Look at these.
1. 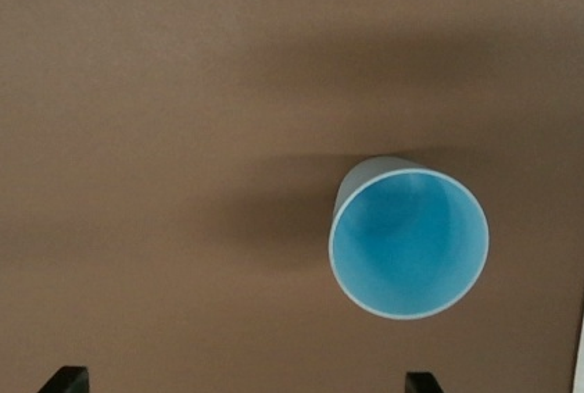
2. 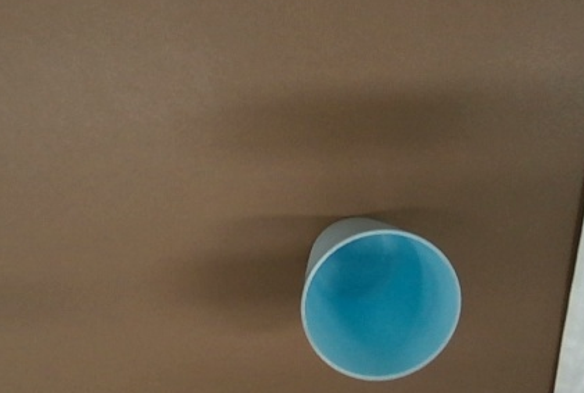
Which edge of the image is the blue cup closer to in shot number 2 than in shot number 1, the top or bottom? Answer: bottom
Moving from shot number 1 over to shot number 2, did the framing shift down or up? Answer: up
